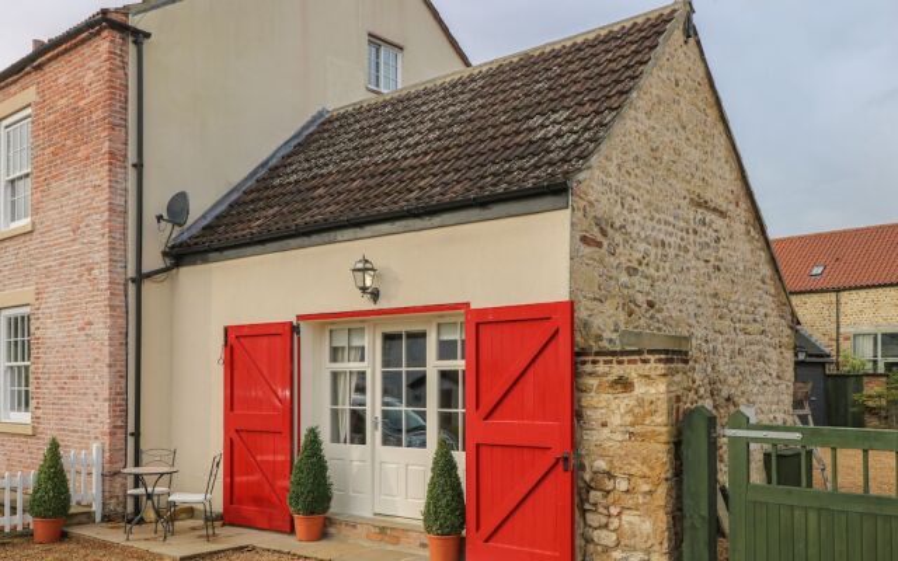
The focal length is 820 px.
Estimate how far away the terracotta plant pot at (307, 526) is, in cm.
919.5
